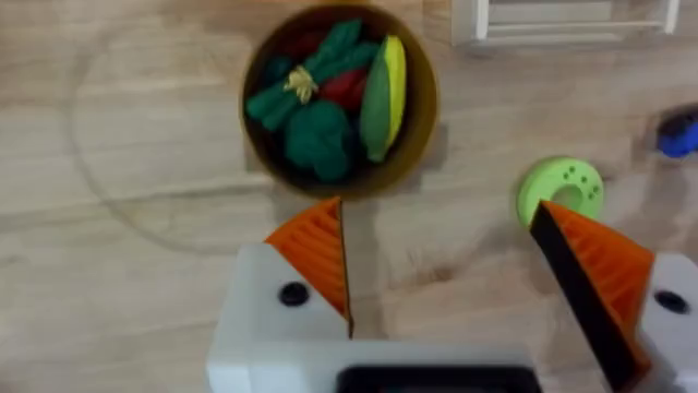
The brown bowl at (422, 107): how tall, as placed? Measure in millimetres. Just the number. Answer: 92
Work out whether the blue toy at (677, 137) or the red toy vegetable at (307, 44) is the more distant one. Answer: blue toy
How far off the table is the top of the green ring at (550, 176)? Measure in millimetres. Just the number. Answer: 21
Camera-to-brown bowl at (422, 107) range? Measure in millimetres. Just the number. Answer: 299
